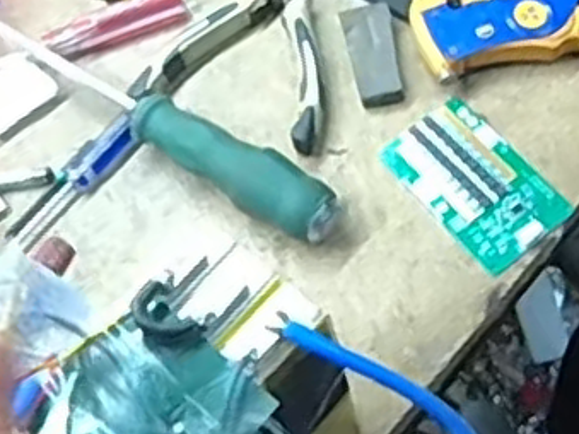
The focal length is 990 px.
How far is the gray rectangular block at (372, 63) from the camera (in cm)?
53.7
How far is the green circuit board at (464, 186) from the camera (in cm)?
49.9
